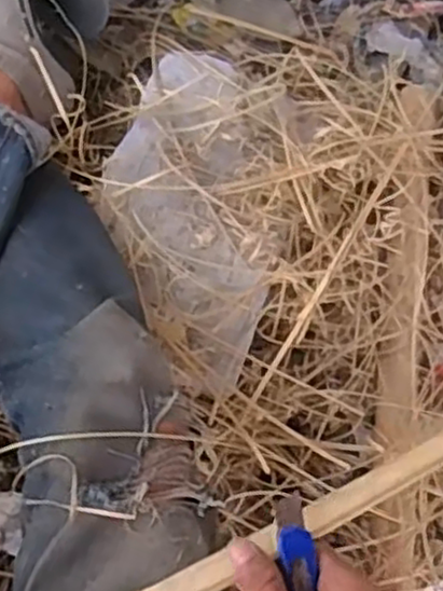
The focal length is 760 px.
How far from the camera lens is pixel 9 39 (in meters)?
0.71

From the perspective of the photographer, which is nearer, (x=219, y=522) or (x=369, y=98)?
(x=219, y=522)

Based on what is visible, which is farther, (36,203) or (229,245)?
(229,245)

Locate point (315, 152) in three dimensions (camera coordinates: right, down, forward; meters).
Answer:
(0.092, -0.141, 0.752)

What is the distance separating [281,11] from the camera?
38.92 inches

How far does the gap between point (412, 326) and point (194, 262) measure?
22.1 cm

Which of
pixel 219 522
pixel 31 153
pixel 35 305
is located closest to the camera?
pixel 219 522

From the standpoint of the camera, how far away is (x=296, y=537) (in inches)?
18.23

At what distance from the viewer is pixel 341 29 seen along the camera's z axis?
100.2cm

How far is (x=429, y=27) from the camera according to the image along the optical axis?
102.5 cm

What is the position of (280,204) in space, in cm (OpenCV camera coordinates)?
(5.8, -9.0, 75.4)

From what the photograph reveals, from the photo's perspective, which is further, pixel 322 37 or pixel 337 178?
pixel 322 37

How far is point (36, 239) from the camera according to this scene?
62.7 cm

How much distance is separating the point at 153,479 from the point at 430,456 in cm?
19.6

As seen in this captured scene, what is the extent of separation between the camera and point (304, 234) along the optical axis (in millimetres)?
768

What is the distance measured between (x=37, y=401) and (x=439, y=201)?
529mm

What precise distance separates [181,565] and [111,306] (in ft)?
0.64

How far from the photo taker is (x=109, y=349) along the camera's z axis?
1.713ft

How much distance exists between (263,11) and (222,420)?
0.57 m

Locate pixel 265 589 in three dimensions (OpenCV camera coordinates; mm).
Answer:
(25, 168, 437)

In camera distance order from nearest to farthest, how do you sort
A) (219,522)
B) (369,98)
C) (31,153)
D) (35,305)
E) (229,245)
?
(219,522) → (35,305) → (31,153) → (229,245) → (369,98)

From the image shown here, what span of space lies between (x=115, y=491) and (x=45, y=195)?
1.039 ft

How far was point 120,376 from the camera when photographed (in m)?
0.51
